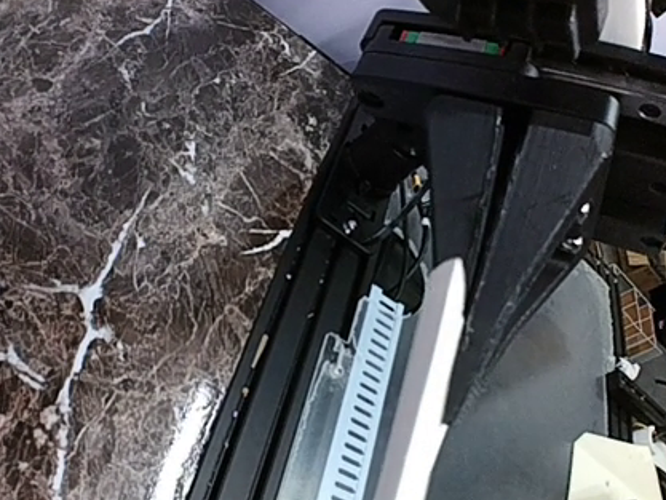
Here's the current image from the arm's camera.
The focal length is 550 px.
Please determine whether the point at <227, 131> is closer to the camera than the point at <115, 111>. no
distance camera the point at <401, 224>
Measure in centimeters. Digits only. 55.0
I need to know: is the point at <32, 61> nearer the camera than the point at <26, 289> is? no
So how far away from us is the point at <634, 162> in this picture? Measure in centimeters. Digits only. 13.4
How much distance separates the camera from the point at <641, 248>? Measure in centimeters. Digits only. 15.9
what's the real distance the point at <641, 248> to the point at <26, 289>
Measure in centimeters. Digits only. 32.7
